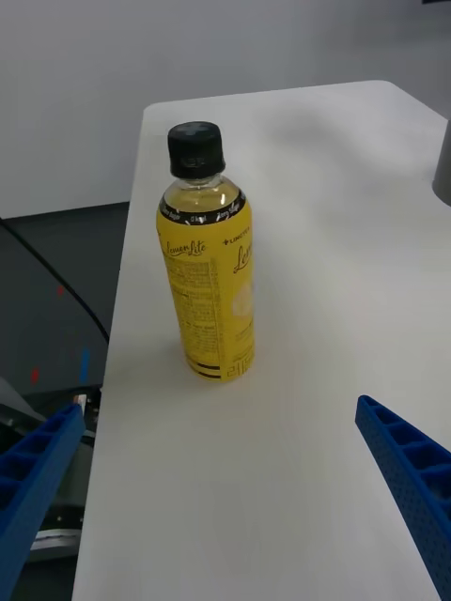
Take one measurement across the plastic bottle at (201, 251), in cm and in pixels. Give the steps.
Real size: about 5.7 cm
Edges: (162, 252), (251, 250)
Size in pixels = sqrt((251 - 162)^2 + (252 - 250)^2) = 89 px
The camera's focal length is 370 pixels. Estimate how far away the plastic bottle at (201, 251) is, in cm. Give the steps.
Depth = focal length * real size / size in pixels = 370 * 5.7 / 89 = 23.7 cm
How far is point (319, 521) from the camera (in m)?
0.24
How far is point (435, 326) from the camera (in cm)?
35.4
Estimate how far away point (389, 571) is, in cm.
22.1
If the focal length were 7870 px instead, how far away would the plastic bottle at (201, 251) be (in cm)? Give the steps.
Depth = focal length * real size / size in pixels = 7870 * 5.7 / 89 = 504.0 cm
